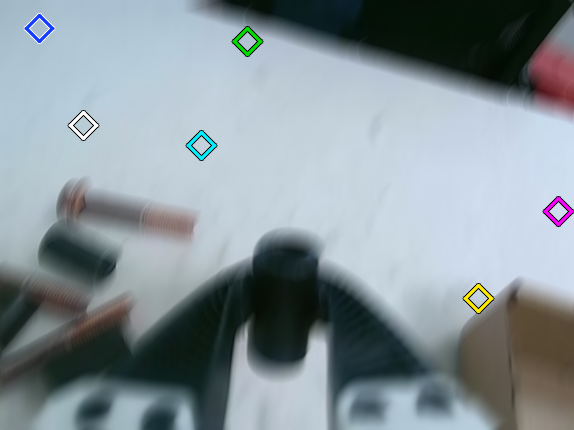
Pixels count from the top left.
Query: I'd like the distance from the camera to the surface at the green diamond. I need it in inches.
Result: About 17.3 in
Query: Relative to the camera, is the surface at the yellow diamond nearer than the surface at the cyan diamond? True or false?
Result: True
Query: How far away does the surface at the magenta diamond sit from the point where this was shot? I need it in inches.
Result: About 13.6 in
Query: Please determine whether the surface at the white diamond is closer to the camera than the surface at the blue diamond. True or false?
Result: True
